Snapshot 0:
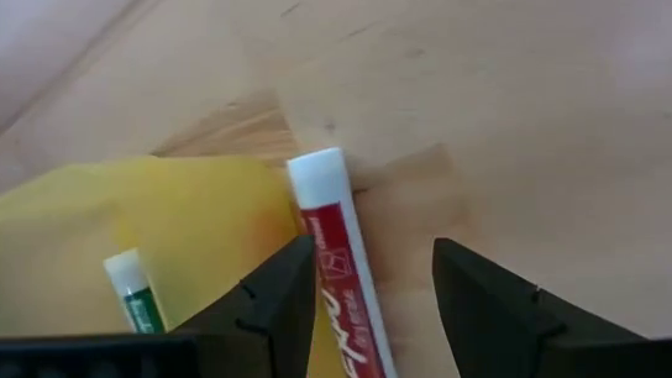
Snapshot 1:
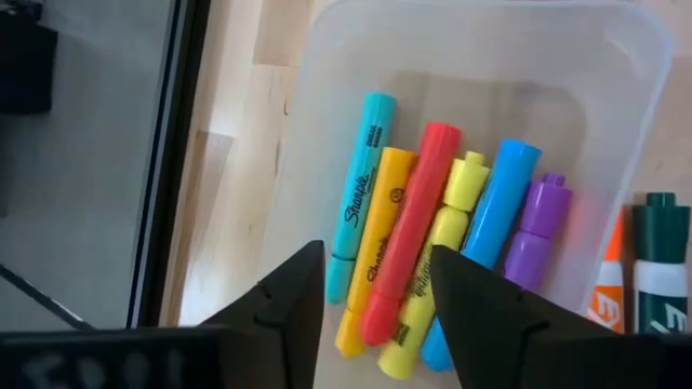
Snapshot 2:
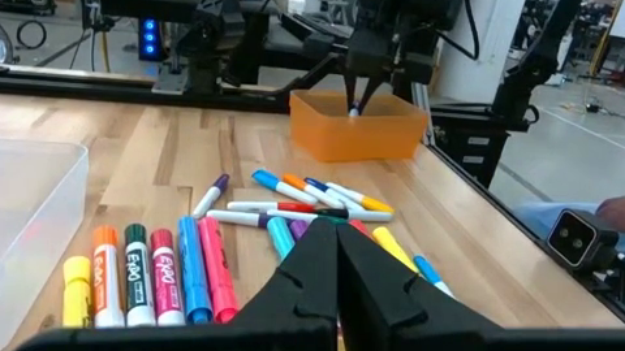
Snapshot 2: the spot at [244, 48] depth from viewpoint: 100.0cm.
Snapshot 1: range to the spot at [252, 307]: 6.5cm.
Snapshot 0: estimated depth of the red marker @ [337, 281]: 12.9cm.
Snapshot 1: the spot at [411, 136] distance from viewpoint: 20.1cm.
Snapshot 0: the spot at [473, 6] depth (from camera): 10.9cm.
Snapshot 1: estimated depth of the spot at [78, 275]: 210.6cm.
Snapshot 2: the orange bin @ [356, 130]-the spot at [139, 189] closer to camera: The spot at [139, 189].
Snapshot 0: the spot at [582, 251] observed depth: 11.2cm.
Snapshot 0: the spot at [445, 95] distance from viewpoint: 11.8cm.
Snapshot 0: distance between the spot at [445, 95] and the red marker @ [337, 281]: 6.6cm.
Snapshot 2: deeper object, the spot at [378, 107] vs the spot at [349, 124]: The spot at [378, 107].
